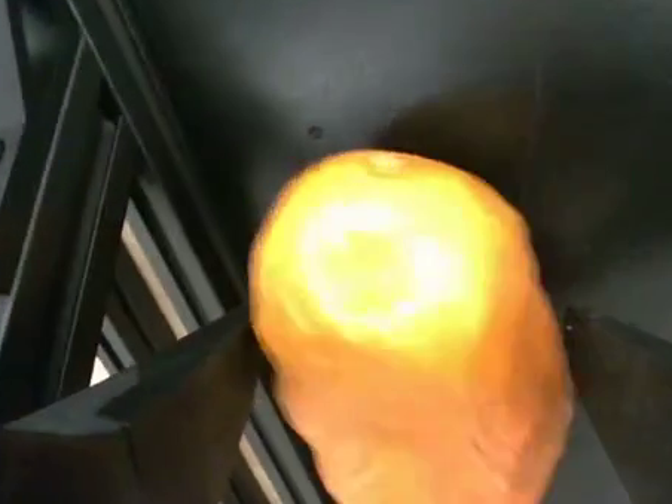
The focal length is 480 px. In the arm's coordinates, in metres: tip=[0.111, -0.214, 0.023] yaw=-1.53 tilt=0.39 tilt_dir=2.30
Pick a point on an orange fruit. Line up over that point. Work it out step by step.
Orange fruit: pixel (336, 252)
Going straight down, the gripper lands at: (416, 324)
Error right in the picture ≈ -0.012 m
Error up in the picture ≈ 0.029 m
Picture right, in the arm's axes = (cos(yaw), sin(yaw)) = (cos(-1.53), sin(-1.53)) = (0.041, -0.999)
Picture up, in the arm's axes = (-sin(yaw), cos(yaw)) = (0.999, 0.041)
Move = error right * picture right + error up * picture up = -0.012 * (0.041, -0.999) + 0.029 * (0.999, 0.041) = (0.028, 0.013) m
Goal = tip + move = (0.111, -0.214) + (0.028, 0.013) = (0.139, -0.201) m
Length of the move = sqrt(0.028^2 + 0.013^2) = 0.031 m
Lined up before moving (within 0.02 m)? 0.031 >= 0.02, so no
